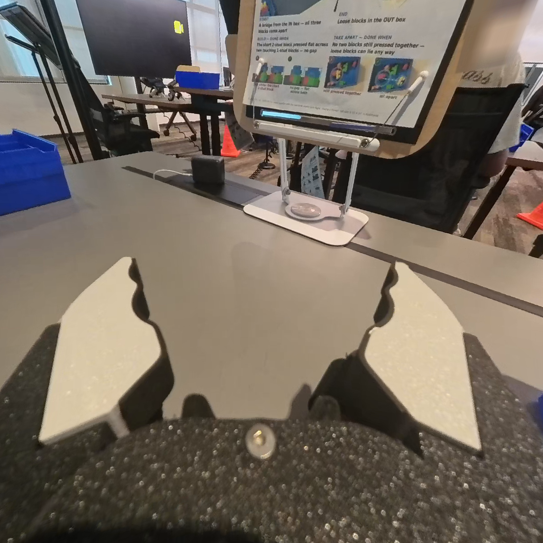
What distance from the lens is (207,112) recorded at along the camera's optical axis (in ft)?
7.452

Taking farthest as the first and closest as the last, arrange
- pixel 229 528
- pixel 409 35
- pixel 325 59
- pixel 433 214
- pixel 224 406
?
pixel 433 214, pixel 325 59, pixel 409 35, pixel 224 406, pixel 229 528

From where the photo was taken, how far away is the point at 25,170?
423 mm

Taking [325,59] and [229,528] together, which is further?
[325,59]

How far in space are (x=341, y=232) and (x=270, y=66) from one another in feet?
0.967

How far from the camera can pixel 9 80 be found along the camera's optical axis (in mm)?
3353

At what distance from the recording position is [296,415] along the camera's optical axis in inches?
8.22

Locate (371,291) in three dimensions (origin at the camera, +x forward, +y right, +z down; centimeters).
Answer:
(34.1, 13.4, 2.6)

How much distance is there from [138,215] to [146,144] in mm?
2540

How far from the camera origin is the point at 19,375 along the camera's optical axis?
0.203 ft

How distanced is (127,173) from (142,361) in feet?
2.401

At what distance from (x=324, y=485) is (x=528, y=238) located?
299.6cm

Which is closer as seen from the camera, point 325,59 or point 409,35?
point 409,35

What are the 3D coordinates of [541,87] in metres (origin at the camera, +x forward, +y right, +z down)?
(3.940, 4.127, -2.831)

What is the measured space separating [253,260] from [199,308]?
12.0 centimetres

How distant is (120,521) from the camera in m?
0.039

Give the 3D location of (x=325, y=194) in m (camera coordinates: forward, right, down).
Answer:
(1.971, 0.424, -0.612)

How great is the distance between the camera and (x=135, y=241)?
39.7cm

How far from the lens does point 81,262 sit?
0.344 m

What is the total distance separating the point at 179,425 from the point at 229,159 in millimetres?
3961

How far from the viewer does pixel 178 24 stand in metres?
3.735

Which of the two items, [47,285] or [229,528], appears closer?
[229,528]

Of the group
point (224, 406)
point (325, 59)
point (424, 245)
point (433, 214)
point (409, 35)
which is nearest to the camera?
point (224, 406)
